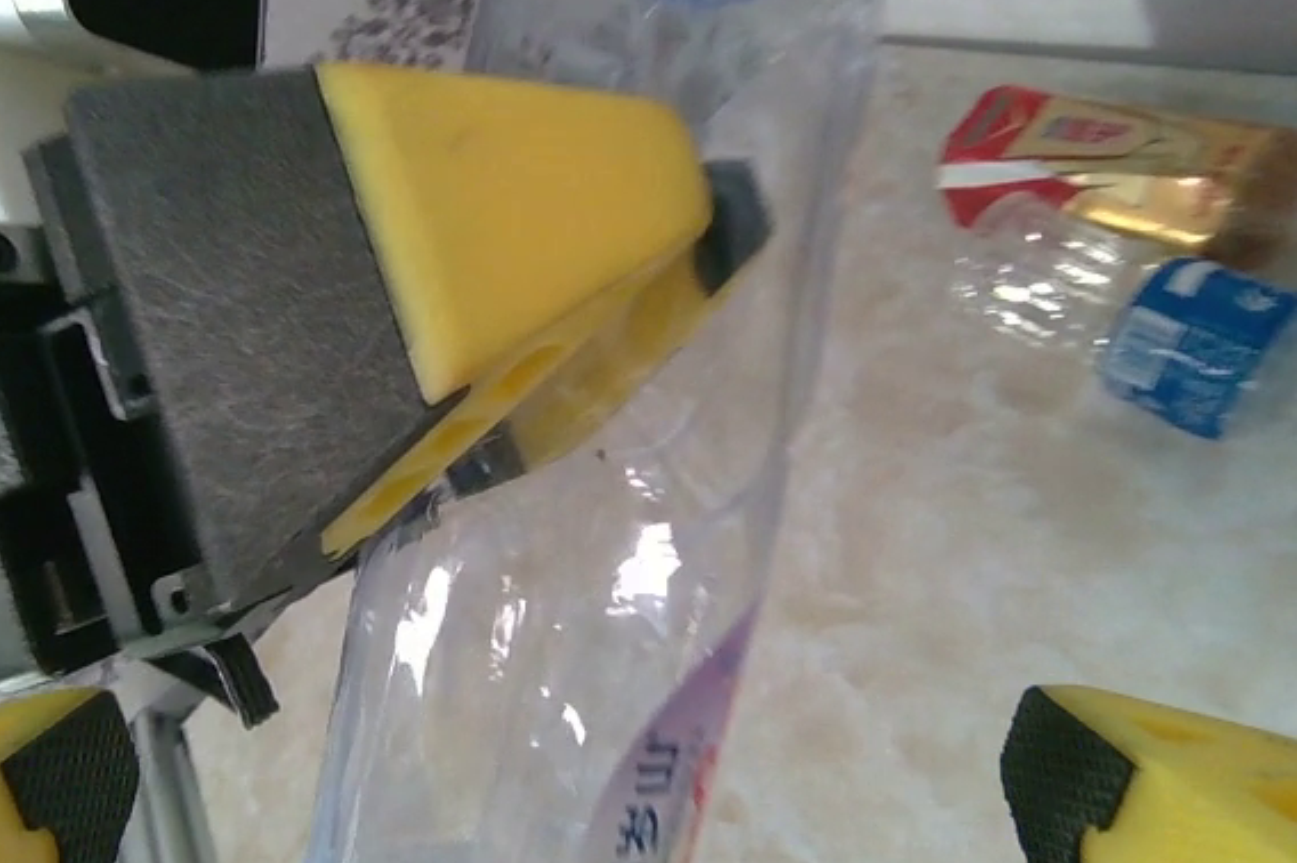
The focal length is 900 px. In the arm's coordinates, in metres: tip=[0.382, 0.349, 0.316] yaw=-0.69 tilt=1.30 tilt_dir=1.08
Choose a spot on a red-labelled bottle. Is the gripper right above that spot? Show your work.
Red-labelled bottle: pixel (1069, 144)
Where the gripper would land: below the picture
Offset right in the picture: about 0.122 m
Offset up in the picture: about 0.324 m
Picture right, in the arm's axes = (cos(yaw), sin(yaw)) = (cos(-0.69), sin(-0.69)) = (0.771, -0.637)
Picture up, in the arm's axes = (-sin(yaw), cos(yaw)) = (0.637, 0.771)
Move = offset right * picture right + offset up * picture up = 0.122 * (0.771, -0.637) + 0.324 * (0.637, 0.771) = (0.300, 0.172) m
Target = tip + move = (0.382, 0.349) + (0.300, 0.172) = (0.682, 0.521) m
Distance to move = sqrt(0.300^2 + 0.172^2) = 0.346 m
Lined up (within 0.02 m)? 0.346 >= 0.02, so no
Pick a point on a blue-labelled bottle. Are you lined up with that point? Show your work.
Blue-labelled bottle: pixel (1199, 343)
Where the gripper would land: below the picture
Offset right in the picture: about 0.119 m
Offset up in the picture: about 0.202 m
Picture right, in the arm's axes = (cos(yaw), sin(yaw)) = (cos(-0.69), sin(-0.69)) = (0.771, -0.637)
Picture up, in the arm's axes = (-sin(yaw), cos(yaw)) = (0.637, 0.771)
Move = offset right * picture right + offset up * picture up = 0.119 * (0.771, -0.637) + 0.202 * (0.637, 0.771) = (0.220, 0.080) m
Target = tip + move = (0.382, 0.349) + (0.220, 0.080) = (0.602, 0.429) m
Distance to move = sqrt(0.220^2 + 0.080^2) = 0.234 m
Lined up (within 0.02 m)? 0.234 >= 0.02, so no
